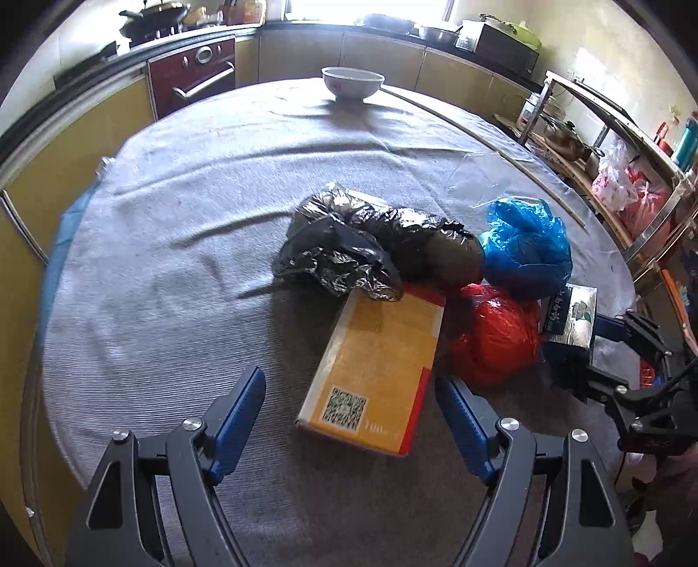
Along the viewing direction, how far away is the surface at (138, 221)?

about 190 mm

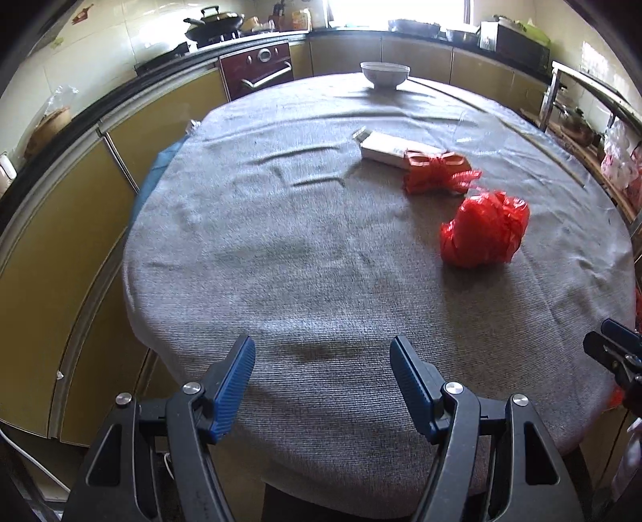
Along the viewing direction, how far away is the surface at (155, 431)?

about 58 mm

